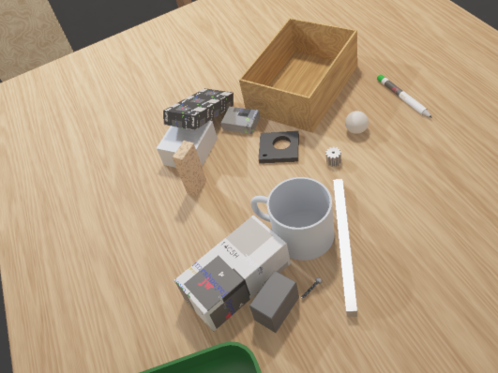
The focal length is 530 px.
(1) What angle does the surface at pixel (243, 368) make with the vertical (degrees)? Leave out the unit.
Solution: 90
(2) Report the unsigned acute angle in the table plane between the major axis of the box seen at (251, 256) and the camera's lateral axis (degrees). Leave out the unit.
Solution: 41
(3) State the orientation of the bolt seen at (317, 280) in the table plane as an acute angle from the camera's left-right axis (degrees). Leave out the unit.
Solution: 45
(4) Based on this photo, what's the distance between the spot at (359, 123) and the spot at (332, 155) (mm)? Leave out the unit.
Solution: 78
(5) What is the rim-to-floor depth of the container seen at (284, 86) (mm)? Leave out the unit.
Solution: 84
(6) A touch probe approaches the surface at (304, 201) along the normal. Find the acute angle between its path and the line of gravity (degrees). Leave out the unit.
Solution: 90
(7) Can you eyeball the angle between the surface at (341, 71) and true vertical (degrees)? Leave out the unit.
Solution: 0
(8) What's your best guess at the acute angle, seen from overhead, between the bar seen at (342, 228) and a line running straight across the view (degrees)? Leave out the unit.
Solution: 88
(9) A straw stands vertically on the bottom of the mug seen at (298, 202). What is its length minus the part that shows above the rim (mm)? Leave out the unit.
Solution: 81
